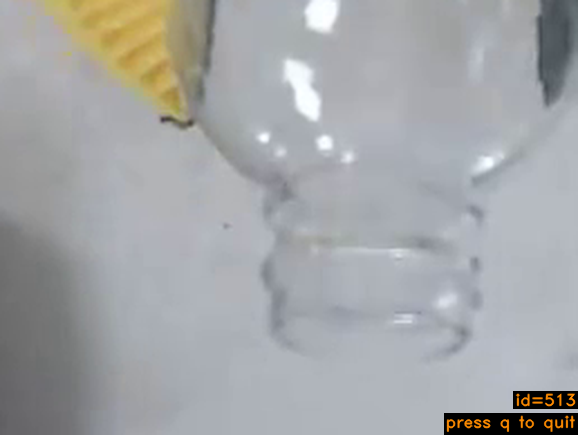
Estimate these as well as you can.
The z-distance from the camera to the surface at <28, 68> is 9.7 inches.
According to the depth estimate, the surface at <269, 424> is 12.8 inches from the camera.
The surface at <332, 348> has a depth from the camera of 12.0 inches.
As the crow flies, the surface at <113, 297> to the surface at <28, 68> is 2.8 inches.
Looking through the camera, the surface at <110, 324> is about 11.7 inches away.
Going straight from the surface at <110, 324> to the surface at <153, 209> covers 1.7 inches.
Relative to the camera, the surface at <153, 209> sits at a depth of 10.7 inches.
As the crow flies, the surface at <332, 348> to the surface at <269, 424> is 1.6 inches.
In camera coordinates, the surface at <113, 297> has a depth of 11.4 inches.
